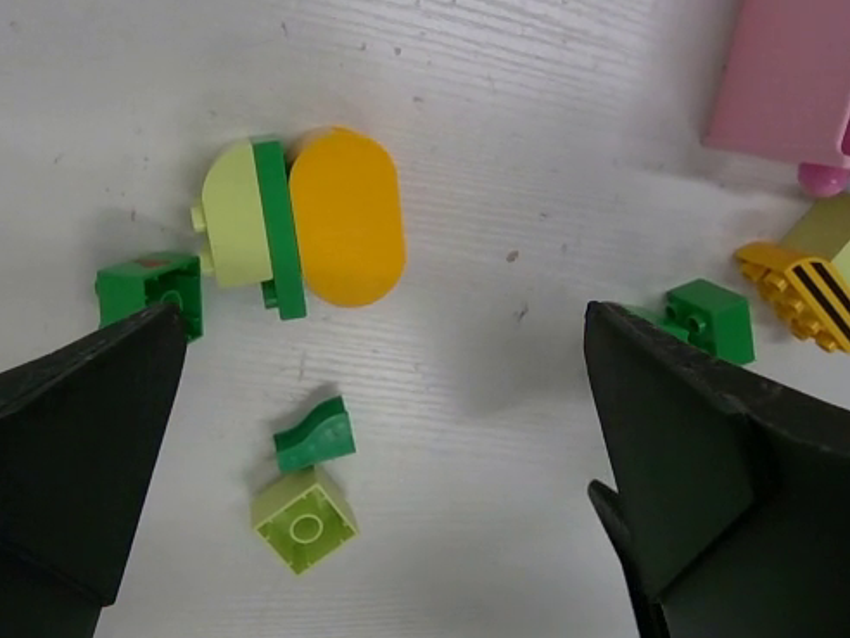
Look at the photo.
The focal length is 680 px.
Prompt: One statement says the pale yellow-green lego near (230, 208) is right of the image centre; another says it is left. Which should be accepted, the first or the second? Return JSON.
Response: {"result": "the second"}

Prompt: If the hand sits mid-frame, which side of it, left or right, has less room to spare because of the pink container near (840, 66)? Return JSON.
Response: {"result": "right"}

